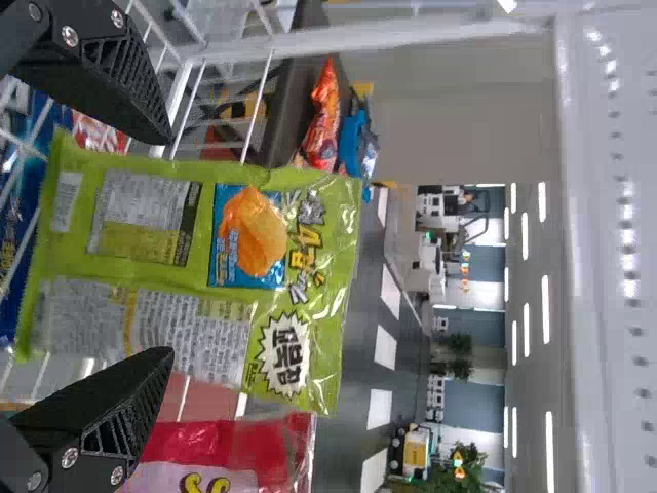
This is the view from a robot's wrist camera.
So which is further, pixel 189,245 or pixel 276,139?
Pixel 276,139
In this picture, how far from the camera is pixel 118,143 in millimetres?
352 millimeters
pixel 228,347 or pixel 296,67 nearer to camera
Pixel 228,347
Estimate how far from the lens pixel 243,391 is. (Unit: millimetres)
255 millimeters
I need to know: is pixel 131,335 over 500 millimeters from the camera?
No
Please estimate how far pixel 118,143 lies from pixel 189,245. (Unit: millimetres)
166 millimeters
